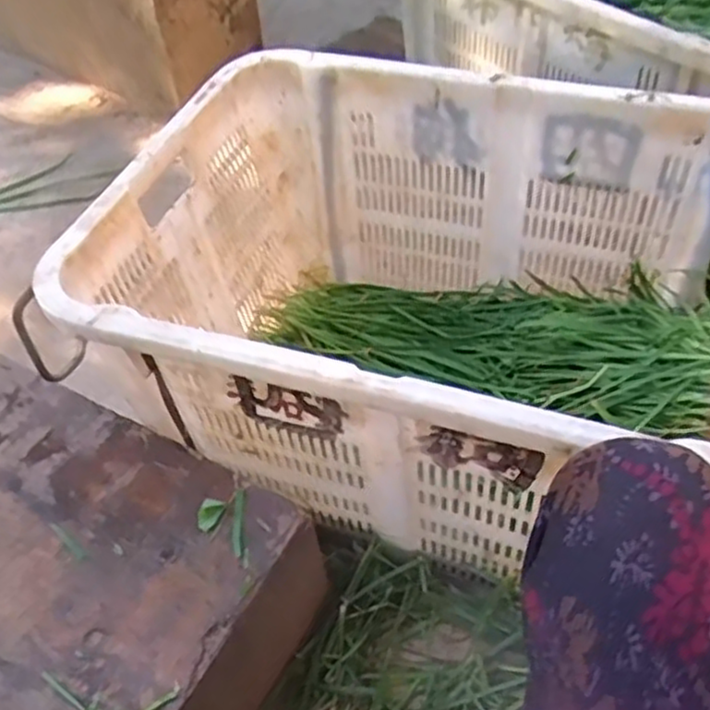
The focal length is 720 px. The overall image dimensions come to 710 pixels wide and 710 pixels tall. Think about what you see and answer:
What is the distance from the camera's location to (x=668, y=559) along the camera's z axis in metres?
0.385

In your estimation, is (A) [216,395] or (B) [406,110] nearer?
(A) [216,395]

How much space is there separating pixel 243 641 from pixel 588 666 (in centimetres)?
31.6

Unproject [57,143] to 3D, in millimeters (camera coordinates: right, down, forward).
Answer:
(-535, -371, 1384)

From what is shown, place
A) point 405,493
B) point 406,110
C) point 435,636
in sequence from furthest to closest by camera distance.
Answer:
point 406,110, point 435,636, point 405,493

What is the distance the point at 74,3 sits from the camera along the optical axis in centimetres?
137.8

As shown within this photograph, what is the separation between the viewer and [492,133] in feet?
2.727

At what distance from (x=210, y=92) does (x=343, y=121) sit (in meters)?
0.157

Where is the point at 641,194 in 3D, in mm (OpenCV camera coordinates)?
(312, -170, 808)

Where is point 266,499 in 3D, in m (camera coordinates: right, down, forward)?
(-0.080, 0.133, 0.643)

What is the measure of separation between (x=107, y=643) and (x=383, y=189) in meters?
0.619

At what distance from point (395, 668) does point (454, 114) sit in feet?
1.971

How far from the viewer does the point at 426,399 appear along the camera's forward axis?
1.724 ft

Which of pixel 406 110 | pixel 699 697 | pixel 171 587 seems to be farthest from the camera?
pixel 406 110

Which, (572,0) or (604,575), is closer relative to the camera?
(604,575)

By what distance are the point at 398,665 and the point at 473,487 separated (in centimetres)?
23.8

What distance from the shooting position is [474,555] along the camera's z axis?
2.263 feet

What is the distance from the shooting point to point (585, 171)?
2.678 ft

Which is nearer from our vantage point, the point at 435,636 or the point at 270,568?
the point at 270,568

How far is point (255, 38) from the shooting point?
1446mm

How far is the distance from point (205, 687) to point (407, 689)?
231 millimetres

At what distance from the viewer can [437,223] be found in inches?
37.05

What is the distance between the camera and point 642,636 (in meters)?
0.376
